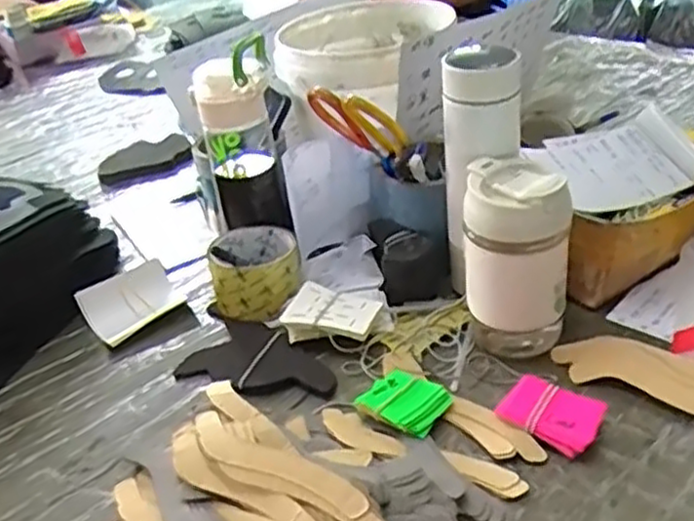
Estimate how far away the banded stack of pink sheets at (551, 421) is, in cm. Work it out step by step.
Endpoints: (510, 389), (595, 439)
Physical size: about 7.4 cm
Apparent size = sqrt((595 - 510)^2 + (439 - 389)^2) = 99 px
Focal length: about 720 px
Distance from the camera = focal length * physical size / apparent size = 720 * 7.4 / 99 = 53.8 cm
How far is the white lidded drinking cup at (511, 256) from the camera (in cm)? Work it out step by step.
Endpoints: (518, 156), (518, 358)
Physical size: about 16.7 cm
Apparent size = 358 - 156 = 202 px
Distance from the camera = focal length * physical size / apparent size = 720 * 16.7 / 202 = 59.5 cm
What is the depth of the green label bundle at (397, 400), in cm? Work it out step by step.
Endpoints: (353, 404), (452, 396)
Physical size: about 7.8 cm
Apparent size = sqrt((452 - 353)^2 + (404 - 396)^2) = 99 px
Distance from the camera = focal length * physical size / apparent size = 720 * 7.8 / 99 = 56.7 cm
